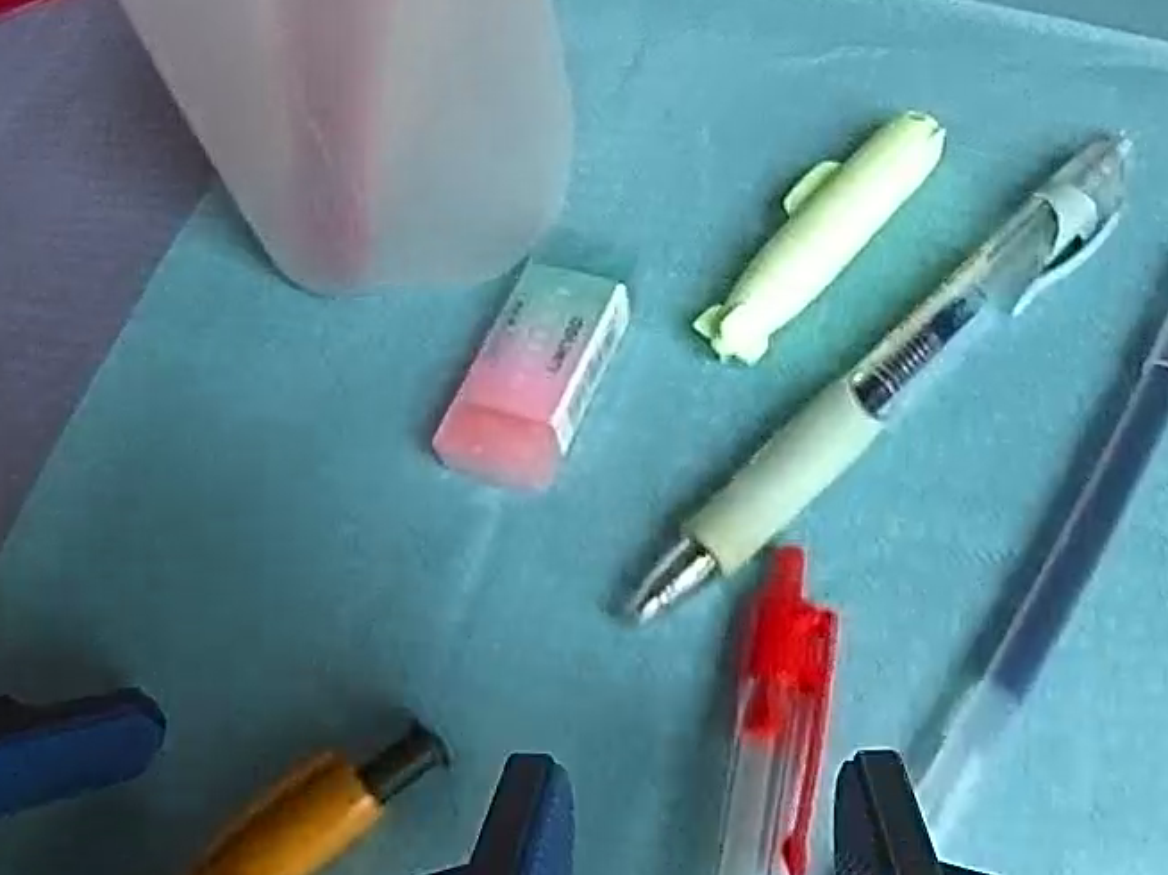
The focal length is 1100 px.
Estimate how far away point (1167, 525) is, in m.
0.17
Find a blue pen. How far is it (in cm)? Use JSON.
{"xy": [1095, 495], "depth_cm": 17.3}
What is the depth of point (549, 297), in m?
0.19
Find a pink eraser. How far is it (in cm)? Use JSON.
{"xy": [536, 388], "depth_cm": 18.2}
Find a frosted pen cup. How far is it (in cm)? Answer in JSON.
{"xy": [345, 66], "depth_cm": 15.4}
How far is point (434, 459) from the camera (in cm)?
19.0
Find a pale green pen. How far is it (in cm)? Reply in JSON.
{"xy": [881, 388], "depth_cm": 18.0}
